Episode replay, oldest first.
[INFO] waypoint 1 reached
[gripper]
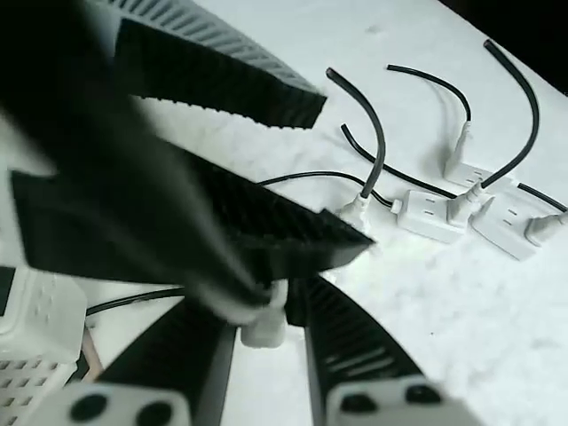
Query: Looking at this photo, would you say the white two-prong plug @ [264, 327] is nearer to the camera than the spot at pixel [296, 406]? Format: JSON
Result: {"value": true}
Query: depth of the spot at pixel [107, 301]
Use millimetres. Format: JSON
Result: {"value_mm": 260}
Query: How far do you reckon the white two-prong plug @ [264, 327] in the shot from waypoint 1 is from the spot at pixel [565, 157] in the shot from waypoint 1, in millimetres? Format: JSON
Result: {"value_mm": 380}
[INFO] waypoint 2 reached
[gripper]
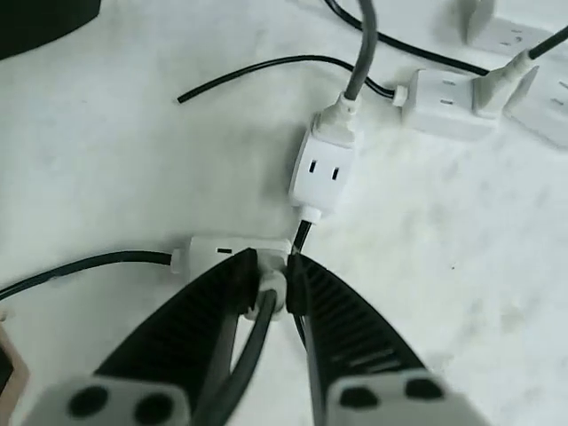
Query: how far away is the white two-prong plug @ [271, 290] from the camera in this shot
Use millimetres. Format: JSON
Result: {"value_mm": 123}
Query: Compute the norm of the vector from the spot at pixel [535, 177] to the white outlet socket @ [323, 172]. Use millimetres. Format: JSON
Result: {"value_mm": 121}
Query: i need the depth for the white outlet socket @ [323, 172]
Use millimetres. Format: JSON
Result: {"value_mm": 204}
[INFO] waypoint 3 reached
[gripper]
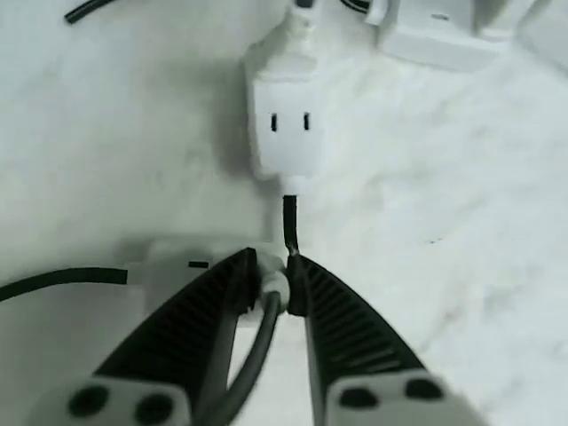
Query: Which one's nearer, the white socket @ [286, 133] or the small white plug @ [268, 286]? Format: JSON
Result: {"value": "small white plug"}
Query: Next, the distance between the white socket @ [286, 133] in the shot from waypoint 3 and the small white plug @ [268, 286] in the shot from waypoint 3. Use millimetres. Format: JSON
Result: {"value_mm": 61}
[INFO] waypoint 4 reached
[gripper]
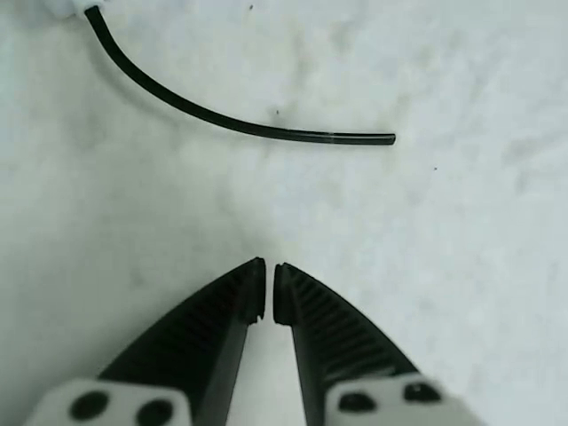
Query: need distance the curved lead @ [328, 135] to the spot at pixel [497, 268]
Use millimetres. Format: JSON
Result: {"value_mm": 75}
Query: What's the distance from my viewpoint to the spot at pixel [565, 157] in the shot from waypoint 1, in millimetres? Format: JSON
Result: {"value_mm": 378}
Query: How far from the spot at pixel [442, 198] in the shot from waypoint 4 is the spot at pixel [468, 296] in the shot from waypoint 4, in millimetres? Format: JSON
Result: {"value_mm": 35}
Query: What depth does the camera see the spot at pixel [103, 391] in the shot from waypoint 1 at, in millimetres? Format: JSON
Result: {"value_mm": 72}
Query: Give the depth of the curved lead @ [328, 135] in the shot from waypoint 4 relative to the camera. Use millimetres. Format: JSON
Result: {"value_mm": 147}
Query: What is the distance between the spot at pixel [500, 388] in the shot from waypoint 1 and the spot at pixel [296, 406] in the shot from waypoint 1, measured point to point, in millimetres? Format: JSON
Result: {"value_mm": 134}
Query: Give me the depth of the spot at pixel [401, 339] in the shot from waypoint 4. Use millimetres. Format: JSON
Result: {"value_mm": 138}
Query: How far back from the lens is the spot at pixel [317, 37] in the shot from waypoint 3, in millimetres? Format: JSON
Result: {"value_mm": 173}
